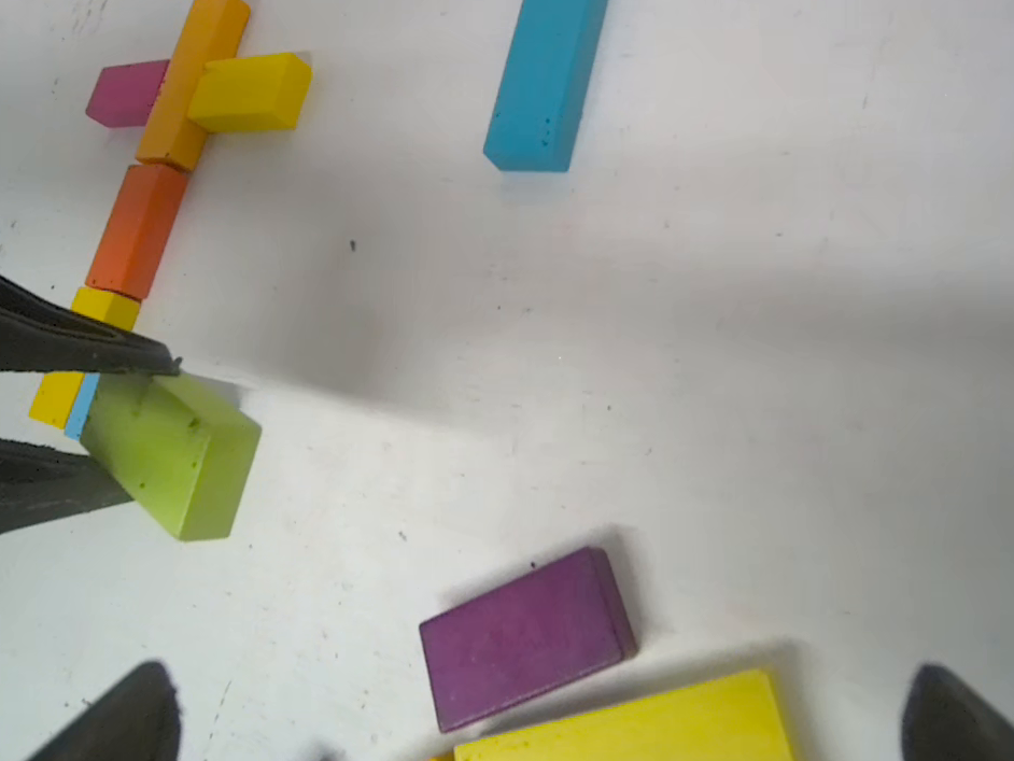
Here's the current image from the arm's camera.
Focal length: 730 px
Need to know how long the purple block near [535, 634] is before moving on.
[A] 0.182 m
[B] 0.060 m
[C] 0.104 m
[B] 0.060 m
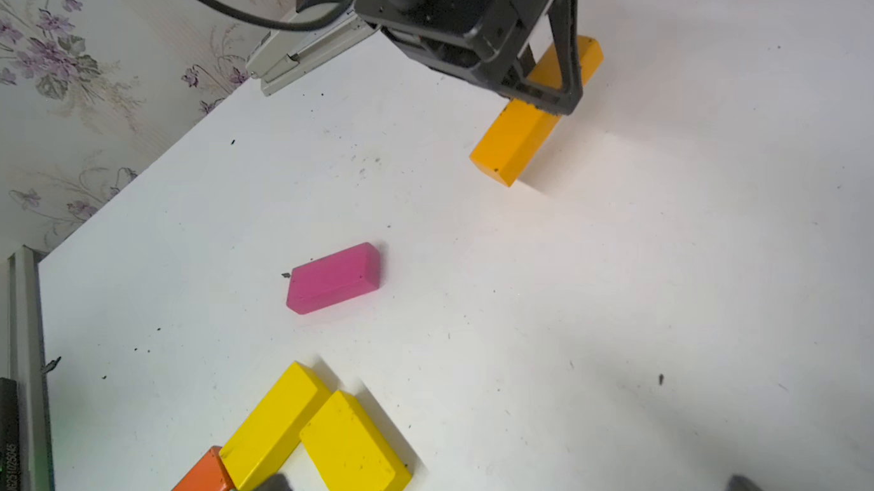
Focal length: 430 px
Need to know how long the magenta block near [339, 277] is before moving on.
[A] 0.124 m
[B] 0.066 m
[B] 0.066 m
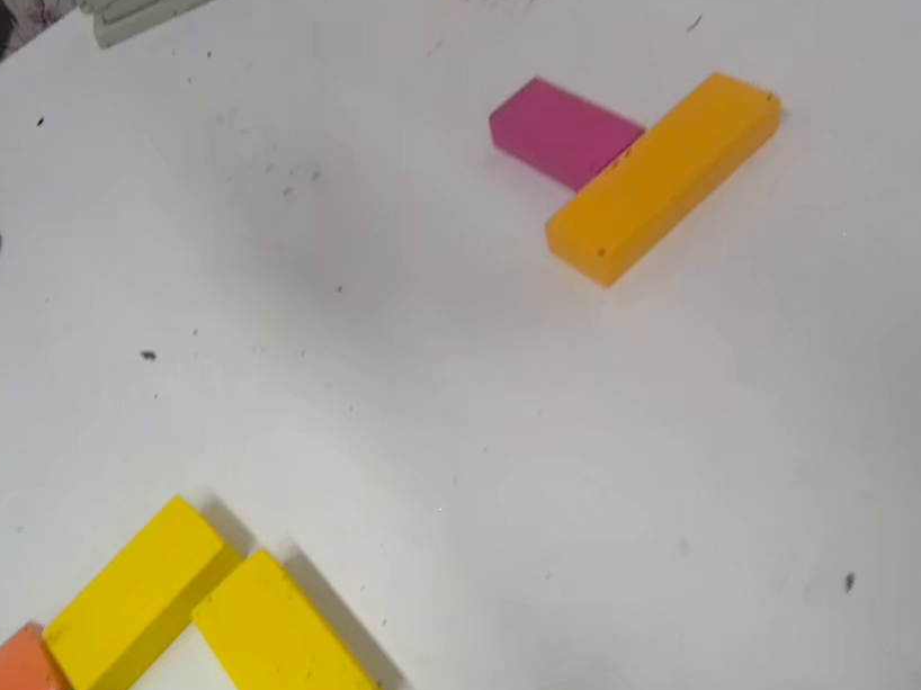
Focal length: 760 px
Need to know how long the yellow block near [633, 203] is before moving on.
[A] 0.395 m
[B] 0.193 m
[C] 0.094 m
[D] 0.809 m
[C] 0.094 m
